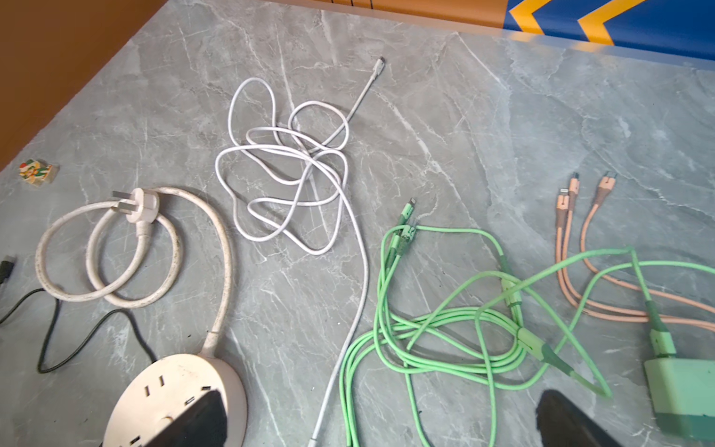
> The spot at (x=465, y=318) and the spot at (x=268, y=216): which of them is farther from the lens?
The spot at (x=268, y=216).
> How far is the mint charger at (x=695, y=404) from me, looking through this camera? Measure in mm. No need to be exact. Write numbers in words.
One hundred ninety millimetres.
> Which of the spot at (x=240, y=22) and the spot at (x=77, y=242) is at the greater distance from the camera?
The spot at (x=240, y=22).
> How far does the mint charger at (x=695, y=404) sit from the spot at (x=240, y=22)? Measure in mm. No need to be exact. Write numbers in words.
Six hundred fifty-nine millimetres.
